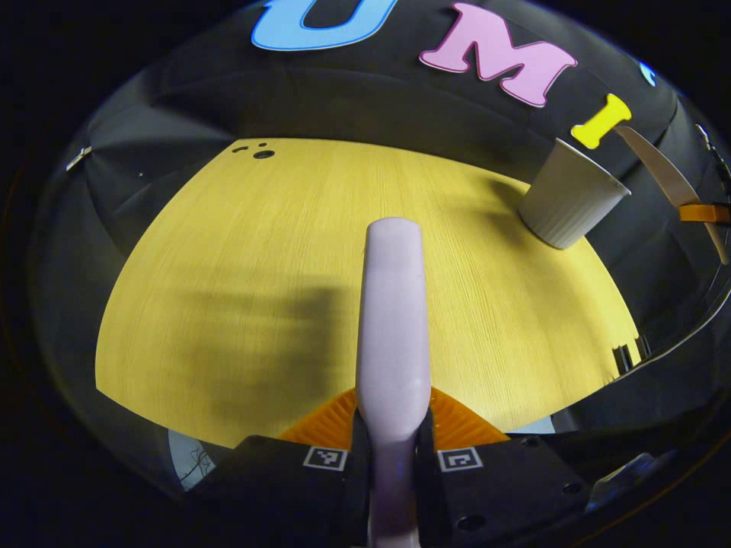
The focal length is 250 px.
1. Please report the distance between the lens and pixel x=293, y=367. Tell me briefly.
Depth: 238 mm.
2. Camera-to-pixel x=511, y=441 range? Tell me briefly.
Roughly 57 mm from the viewpoint.
3. Work out how far pixel x=505, y=426 is from the camera's viewpoint. Tell me briefly.
It's 205 mm away.
4. camera to pixel x=498, y=304 distance pls
Tell me briefly.
The camera is 329 mm from pixel x=498, y=304.
5. How far do you reckon pixel x=409, y=197 is from pixel x=498, y=304? Tell me briefly.
I get 301 mm.
6. Which would the camera see as farther away: pixel x=393, y=342 or pixel x=409, y=197? Tell me briefly.
Probably pixel x=409, y=197.
7. Calculate the distance from pixel x=505, y=426 to pixel x=293, y=367. Tell me briefly.
I get 269 mm.
